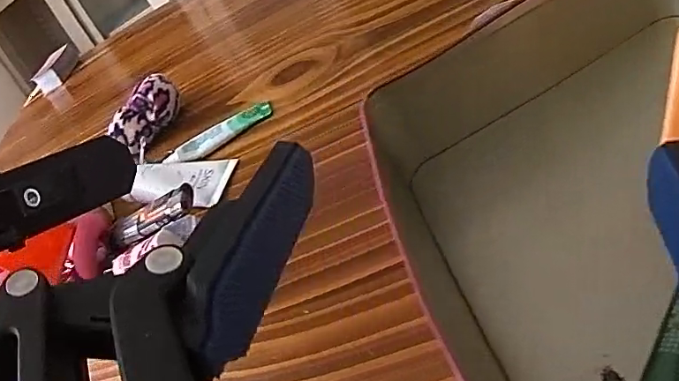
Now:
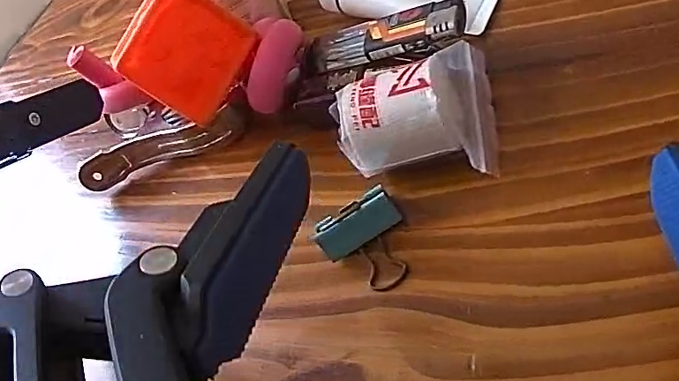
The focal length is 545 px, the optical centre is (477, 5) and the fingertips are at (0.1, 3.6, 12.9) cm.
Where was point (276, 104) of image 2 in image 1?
[93, 275]
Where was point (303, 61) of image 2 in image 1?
[107, 241]
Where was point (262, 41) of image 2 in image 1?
[76, 231]
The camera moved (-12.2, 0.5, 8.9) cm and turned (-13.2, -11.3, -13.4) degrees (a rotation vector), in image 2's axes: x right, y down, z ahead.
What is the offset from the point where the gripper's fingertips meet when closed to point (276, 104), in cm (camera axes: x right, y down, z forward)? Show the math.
In image 1: (93, 275)
Lens distortion: too large to triangulate
Depth: about 23.5 cm
Right of the camera: about -9.2 cm
Down from the camera: about 4.6 cm
Offset = (right, down, depth) - fingertips = (-9.2, 4.6, 23.5) - (0.1, 3.6, 12.9) = (-9.3, 1.0, 10.6) cm
Would closing now pinch that exact spot? no
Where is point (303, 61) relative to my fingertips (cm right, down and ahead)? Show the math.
In image 1: (107, 241)
Lens distortion: too large to triangulate
Depth: about 24.6 cm
Right of the camera: about -8.2 cm
Down from the camera: about 2.6 cm
Offset = (right, down, depth) - fingertips = (-8.2, 2.6, 24.6) - (0.1, 3.6, 12.9) = (-8.3, -1.0, 11.7) cm
Would closing now pinch that exact spot? no
